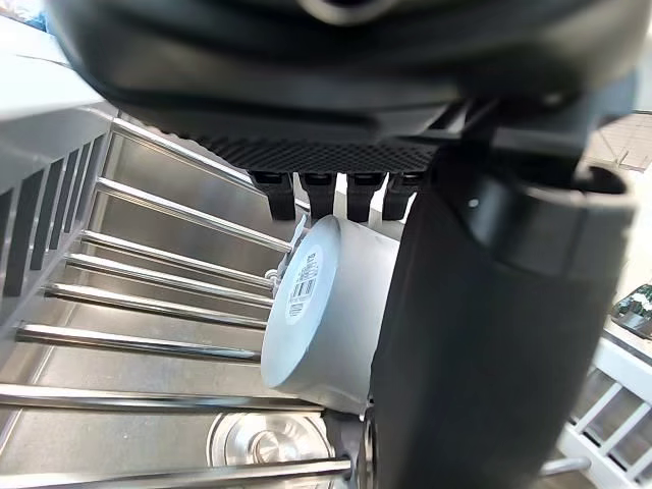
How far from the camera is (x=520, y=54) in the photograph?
0.039 meters

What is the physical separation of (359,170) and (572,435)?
10.12 inches

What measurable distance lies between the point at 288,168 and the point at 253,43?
50 millimetres

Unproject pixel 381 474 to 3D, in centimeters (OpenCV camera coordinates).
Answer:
(1.0, 5.1, 7.4)

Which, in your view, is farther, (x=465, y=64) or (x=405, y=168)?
(x=405, y=168)

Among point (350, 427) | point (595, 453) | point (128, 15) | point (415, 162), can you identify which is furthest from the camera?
point (595, 453)

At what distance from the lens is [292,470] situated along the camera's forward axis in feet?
0.391

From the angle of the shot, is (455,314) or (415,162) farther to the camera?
(415,162)

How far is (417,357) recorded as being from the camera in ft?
0.185

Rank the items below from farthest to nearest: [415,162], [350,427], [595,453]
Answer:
[595,453]
[350,427]
[415,162]

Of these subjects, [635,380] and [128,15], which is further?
[635,380]

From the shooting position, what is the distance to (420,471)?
0.060m

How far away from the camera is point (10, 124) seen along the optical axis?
0.248ft

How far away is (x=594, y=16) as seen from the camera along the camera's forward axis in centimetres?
3.6

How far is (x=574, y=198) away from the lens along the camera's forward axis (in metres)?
0.040

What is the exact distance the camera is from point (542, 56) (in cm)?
3.9

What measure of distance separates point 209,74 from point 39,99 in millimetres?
99

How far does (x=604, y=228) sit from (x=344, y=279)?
0.063m

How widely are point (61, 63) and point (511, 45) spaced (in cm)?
20.7

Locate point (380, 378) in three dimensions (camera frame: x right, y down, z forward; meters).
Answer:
(0.009, 0.027, 0.069)

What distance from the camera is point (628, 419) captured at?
201mm

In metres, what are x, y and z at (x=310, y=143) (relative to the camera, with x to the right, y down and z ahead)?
(-0.007, -0.028, 0.071)

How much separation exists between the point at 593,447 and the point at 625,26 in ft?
0.876
